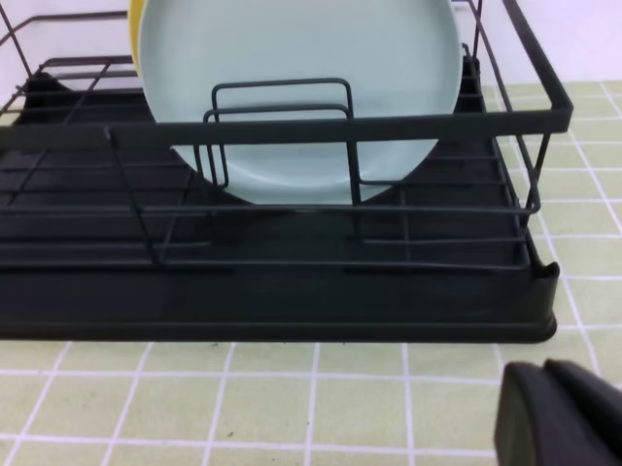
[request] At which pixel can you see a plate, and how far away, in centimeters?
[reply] <302, 87>, 38.1 cm
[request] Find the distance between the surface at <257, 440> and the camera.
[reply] 29.9 cm
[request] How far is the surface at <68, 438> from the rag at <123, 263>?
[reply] not in the image
